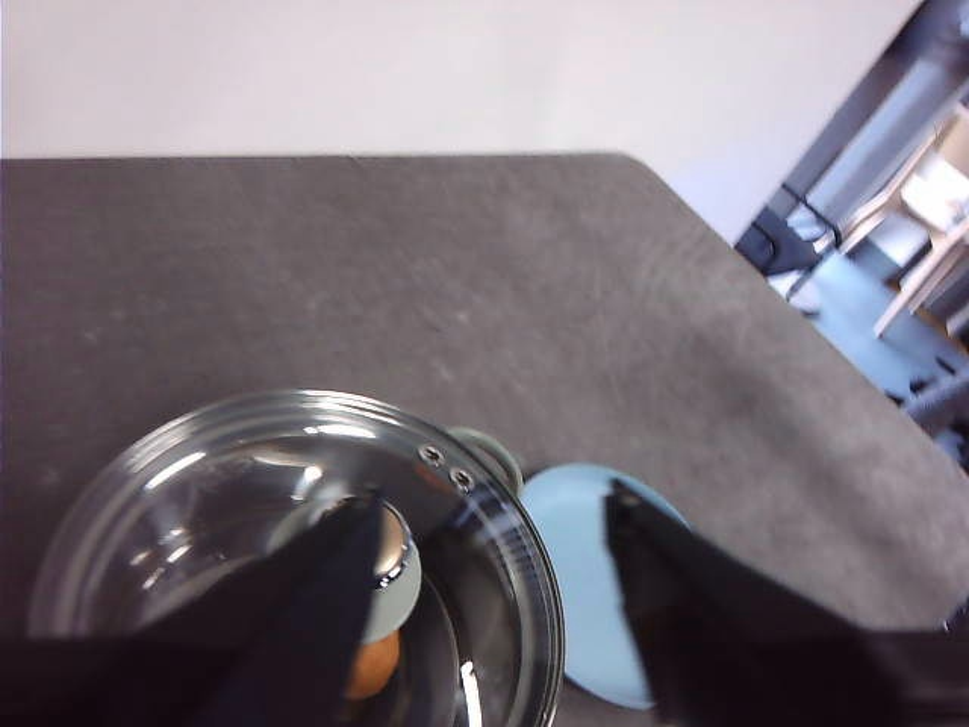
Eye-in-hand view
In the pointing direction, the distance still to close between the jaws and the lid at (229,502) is 21.8 centimetres.
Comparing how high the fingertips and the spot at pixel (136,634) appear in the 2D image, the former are higher.
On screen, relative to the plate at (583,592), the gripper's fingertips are higher.
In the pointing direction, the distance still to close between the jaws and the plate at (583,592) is 33.1 centimetres.
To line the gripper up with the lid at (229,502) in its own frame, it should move 14.8 centimetres to the left and 13.4 centimetres down.
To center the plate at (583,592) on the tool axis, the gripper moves 6.9 centimetres to the right and 28.7 centimetres down.
